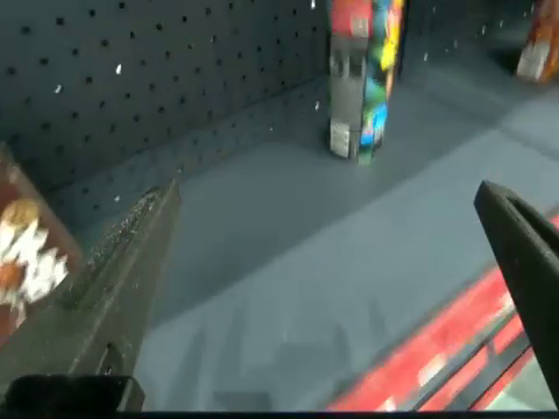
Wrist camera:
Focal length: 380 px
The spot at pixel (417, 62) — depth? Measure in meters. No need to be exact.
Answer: 0.54 meters
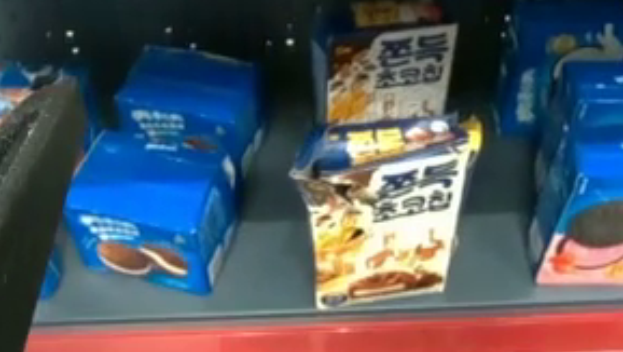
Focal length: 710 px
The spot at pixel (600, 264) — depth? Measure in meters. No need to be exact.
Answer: 0.54 meters
